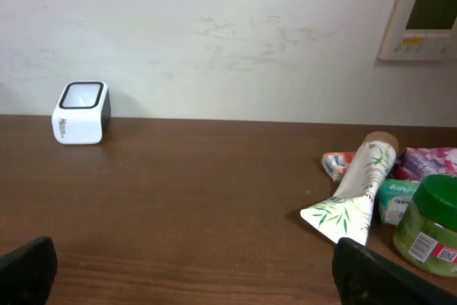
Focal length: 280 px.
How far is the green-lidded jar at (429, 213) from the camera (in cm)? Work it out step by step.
True size ≈ 9.7 cm
Endpoints: (429, 175), (429, 271)
Size in pixels = 271 - 175 = 96 px
Depth = focal length * true size / size in pixels = 280 * 9.7 / 96 = 28.3 cm
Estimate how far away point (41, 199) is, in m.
0.385
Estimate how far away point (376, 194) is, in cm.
33.2
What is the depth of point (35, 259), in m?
0.084
